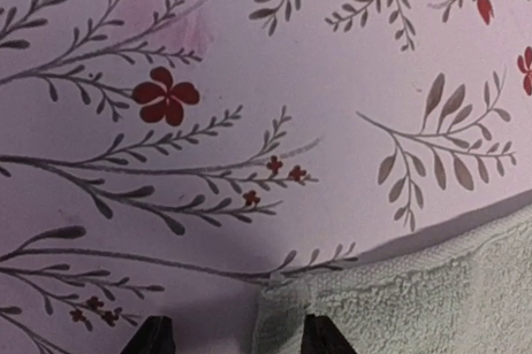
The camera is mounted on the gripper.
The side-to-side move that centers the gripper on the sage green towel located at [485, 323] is 3.7 inches to the right.
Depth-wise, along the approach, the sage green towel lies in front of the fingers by 0.5 inches.
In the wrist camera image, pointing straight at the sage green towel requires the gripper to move down.
